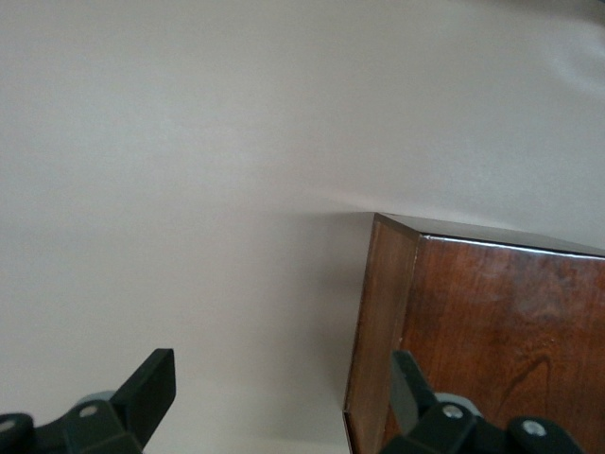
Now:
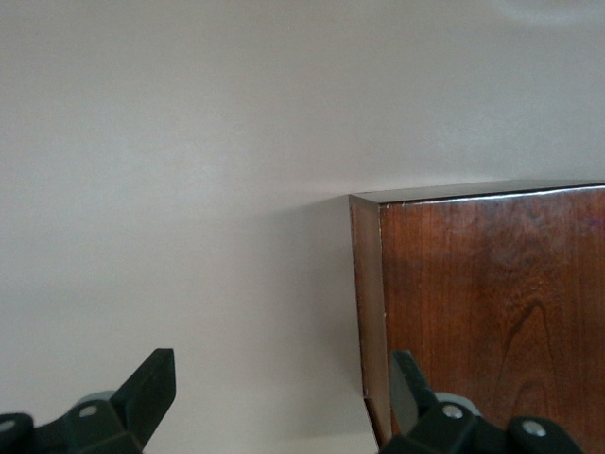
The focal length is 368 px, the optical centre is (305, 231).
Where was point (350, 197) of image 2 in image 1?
[376, 215]
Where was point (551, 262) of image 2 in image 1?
[567, 323]
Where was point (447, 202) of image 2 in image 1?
[484, 246]
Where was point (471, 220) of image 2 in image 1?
[502, 267]
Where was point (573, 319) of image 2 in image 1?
[574, 381]
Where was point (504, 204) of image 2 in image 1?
[536, 259]
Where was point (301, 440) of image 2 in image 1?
[272, 440]
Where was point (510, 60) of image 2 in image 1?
[556, 119]
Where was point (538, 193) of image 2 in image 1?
[570, 255]
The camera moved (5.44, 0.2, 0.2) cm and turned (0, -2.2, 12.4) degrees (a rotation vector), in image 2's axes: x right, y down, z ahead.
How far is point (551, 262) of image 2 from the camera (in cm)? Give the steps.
Match in image 1: (567, 323)
Lens distortion: small
Without the rotation = (567, 323) rotated by (0, 2.2, -12.4) degrees = (603, 264)
Parallax in x = 603 - 551 = 52 px
Pixels from centre = 603 - 305 = 298 px
Depth = (focal length · move right - pixels from centre · move ahead) / parallax = (368 · 5.44 - 298 · 0.2) / 52 = (2001.92 - 59.6) / 52 = 1942.32 / 52 = 37.4 cm
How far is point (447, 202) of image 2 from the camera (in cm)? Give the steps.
Match in image 1: (484, 246)
Lens distortion: small
Without the rotation = (484, 246) rotated by (0, 2.2, -12.4) degrees = (501, 205)
Parallax in x = 501 - 447 = 54 px
Pixels from centre = 501 - 305 = 196 px
Depth = (focal length · move right - pixels from centre · move ahead) / parallax = (368 · 5.44 - 196 · 0.2) / 54 = (2001.92 - 39.2) / 54 = 1962.72 / 54 = 36.3 cm
